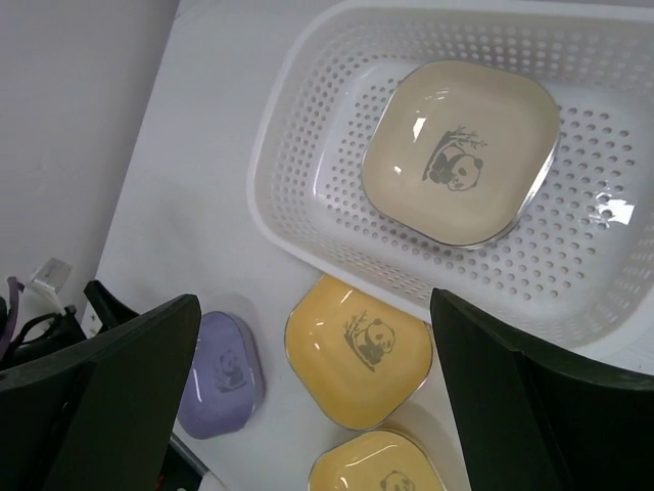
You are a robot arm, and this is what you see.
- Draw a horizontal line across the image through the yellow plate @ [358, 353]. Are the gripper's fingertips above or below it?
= Above.
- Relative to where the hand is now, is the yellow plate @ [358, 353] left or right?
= right
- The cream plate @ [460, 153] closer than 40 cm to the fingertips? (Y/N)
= Y.
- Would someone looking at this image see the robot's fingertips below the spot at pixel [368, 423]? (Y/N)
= N.
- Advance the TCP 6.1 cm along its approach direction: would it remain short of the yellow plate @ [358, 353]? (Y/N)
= Y.
